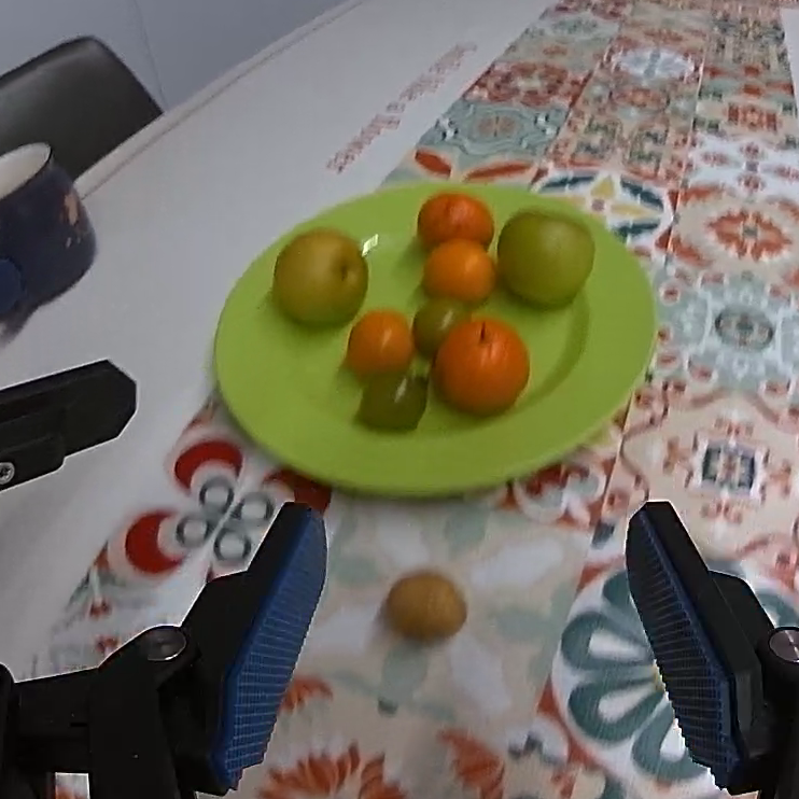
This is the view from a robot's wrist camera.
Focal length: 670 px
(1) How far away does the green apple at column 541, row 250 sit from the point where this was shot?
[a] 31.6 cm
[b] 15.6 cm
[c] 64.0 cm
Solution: [a]
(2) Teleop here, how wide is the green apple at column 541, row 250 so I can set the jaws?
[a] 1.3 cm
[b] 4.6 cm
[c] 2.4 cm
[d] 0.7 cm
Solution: [b]
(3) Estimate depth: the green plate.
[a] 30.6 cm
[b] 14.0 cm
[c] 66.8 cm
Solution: [a]
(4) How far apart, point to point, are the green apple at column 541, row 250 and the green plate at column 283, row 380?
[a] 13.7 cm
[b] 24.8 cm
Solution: [a]
